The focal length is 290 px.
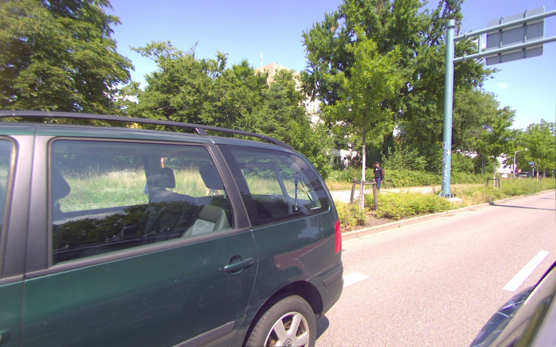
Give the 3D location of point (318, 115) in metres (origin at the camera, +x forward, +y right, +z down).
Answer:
(8.72, 1.36, -1.60)

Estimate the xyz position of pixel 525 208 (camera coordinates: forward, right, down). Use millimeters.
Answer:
(12084, 10554, 1538)

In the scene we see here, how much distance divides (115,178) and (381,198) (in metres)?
9.26

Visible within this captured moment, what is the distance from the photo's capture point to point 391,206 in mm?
8407

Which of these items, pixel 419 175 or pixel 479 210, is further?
pixel 419 175

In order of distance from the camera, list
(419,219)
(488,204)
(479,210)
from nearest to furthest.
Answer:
1. (419,219)
2. (479,210)
3. (488,204)

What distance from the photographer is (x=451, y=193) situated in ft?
41.5

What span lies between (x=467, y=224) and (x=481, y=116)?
31.6m

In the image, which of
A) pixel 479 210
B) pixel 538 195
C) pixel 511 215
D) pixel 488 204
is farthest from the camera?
pixel 538 195

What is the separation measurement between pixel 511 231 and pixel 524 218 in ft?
9.50

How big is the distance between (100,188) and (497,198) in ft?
58.3

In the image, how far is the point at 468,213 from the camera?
10383mm

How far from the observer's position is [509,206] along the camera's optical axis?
12773mm

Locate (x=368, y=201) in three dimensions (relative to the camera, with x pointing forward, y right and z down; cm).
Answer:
(942, 308, 98)

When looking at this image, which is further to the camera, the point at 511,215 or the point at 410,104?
the point at 410,104

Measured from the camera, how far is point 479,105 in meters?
32.4

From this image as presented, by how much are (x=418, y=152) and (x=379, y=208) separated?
1728 cm

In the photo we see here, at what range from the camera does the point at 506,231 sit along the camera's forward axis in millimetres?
7290

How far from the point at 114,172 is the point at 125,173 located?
8 centimetres

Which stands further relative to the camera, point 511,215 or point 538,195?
point 538,195

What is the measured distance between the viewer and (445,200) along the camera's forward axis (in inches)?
405

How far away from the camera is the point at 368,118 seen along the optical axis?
27.8ft

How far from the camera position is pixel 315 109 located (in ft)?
29.0
